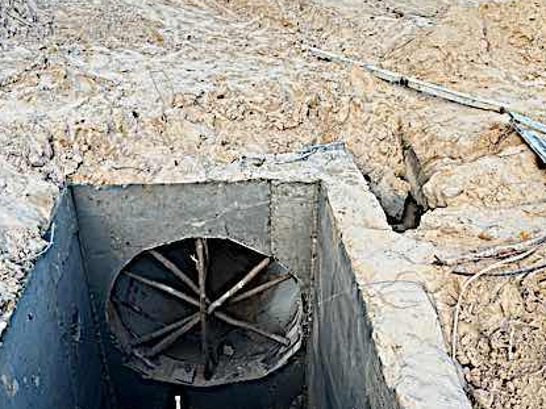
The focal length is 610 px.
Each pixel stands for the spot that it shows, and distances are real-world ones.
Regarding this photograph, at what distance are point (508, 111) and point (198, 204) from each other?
370cm

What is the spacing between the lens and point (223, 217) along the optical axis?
19.6 feet

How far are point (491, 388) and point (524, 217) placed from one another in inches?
68.5

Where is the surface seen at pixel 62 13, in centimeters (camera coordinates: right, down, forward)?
(-333, -301, 917)

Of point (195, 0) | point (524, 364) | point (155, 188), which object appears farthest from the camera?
point (195, 0)

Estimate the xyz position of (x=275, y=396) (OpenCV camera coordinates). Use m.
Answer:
(0.00, 2.35, 7.68)

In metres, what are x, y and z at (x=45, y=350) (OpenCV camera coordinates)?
(-1.75, 1.11, 4.61)

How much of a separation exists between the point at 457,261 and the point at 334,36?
6.05 m

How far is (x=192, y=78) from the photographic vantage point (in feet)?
24.6

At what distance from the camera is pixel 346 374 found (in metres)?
5.03

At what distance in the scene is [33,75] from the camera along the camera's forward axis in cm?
702

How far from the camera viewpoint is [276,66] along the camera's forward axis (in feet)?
26.7

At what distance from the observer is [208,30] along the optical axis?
9370mm

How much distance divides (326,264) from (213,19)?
5.81 metres

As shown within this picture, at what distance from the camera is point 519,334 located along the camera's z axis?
4124 mm

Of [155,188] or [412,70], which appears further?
[412,70]

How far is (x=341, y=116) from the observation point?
708cm

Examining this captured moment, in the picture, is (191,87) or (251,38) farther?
(251,38)

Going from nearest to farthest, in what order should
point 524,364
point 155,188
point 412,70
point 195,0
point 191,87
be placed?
1. point 524,364
2. point 155,188
3. point 191,87
4. point 412,70
5. point 195,0

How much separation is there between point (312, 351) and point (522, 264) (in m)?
2.96

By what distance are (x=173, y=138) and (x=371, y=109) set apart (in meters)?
2.49

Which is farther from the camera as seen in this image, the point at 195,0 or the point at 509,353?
the point at 195,0

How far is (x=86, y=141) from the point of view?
597cm
